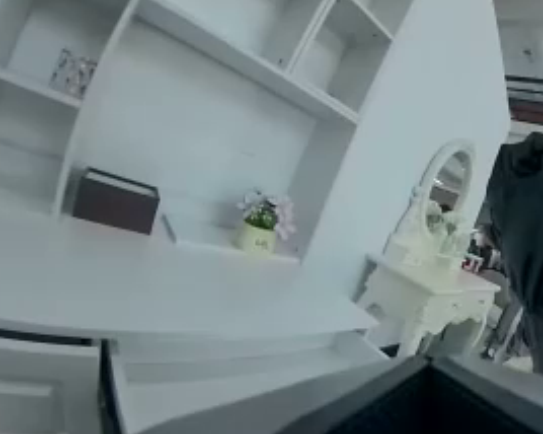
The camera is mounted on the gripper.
depth of the spot at pixel x=402, y=7 ... 899 mm.
distance the spot at pixel x=402, y=7 to the spot at pixel x=426, y=51 ... 470 mm.
depth of the spot at pixel x=238, y=286 ... 744 mm.
measured depth of the spot at pixel x=205, y=236 ... 964 mm.
depth at the spot at pixel x=353, y=315 ... 767 mm.
deeper of the spot at pixel x=426, y=51 and the spot at pixel x=286, y=205 ... The spot at pixel x=426, y=51.
